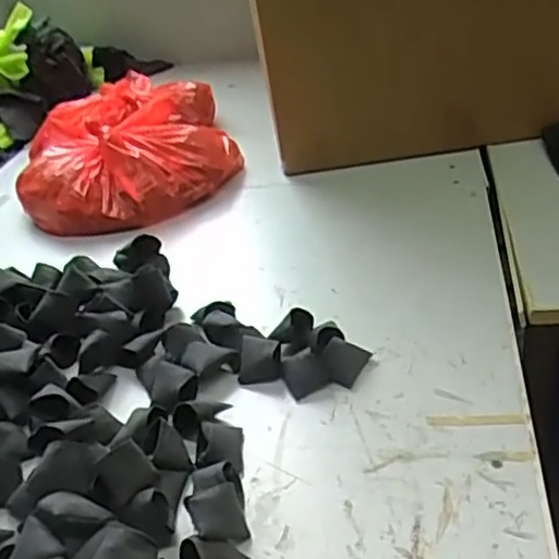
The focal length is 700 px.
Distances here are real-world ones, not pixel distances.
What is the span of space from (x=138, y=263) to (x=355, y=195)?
29.1 centimetres

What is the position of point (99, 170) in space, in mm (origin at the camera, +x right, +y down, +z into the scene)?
(-229, -139, 930)

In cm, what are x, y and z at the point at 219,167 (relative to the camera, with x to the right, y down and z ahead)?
(-7.9, -14.9, 95.6)

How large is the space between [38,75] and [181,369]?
2.623 ft

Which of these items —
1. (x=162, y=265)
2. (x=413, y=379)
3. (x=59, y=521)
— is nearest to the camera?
(x=59, y=521)

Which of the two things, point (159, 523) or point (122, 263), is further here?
point (122, 263)

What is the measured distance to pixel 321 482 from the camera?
20.53 inches

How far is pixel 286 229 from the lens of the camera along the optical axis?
837 millimetres

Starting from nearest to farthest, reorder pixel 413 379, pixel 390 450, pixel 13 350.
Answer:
pixel 390 450, pixel 413 379, pixel 13 350

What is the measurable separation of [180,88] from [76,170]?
0.274m

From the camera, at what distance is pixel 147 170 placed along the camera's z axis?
0.912 meters

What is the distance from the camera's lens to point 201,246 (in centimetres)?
83.4

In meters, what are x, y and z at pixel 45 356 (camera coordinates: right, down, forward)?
(-0.213, 0.072, 0.660)

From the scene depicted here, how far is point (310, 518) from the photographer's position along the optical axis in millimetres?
495

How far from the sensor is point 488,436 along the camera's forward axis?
0.532 metres

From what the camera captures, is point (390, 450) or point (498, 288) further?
point (498, 288)

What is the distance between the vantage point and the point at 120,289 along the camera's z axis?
725 mm

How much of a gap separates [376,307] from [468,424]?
0.168 m

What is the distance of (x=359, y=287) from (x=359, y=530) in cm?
29.4

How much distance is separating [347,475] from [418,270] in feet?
0.933

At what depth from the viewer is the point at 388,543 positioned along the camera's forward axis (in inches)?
18.46

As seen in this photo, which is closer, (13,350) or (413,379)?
(413,379)

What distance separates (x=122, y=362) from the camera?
664 millimetres
